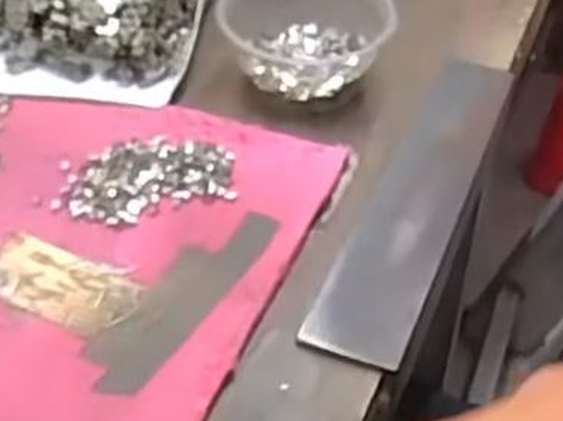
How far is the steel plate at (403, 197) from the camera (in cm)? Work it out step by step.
Endpoints: (470, 61), (348, 359)
Real span ≈ 18.0 cm
Span in pixels = √((470 - 348)² + (359 - 61)²) = 322 px
Focal length ≈ 890 px
Depth = focal length × real span / span in pixels = 890 × 18.0 / 322 = 49.8 cm
